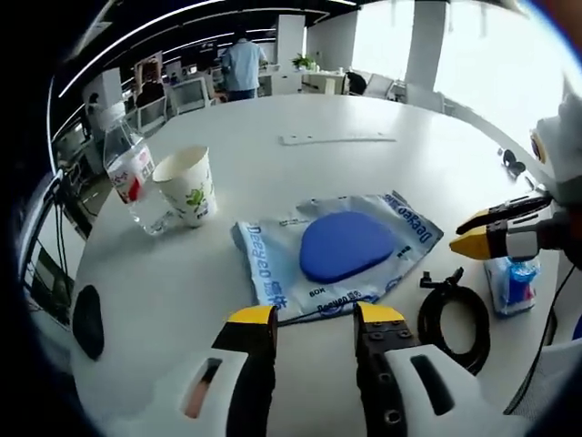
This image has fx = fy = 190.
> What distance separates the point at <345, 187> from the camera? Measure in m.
0.276m
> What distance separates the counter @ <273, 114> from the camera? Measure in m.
0.521m
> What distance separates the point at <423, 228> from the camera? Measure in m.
0.202m
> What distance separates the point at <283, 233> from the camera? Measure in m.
0.200m
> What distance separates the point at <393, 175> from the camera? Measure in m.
0.309m
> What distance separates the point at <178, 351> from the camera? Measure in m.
0.114m
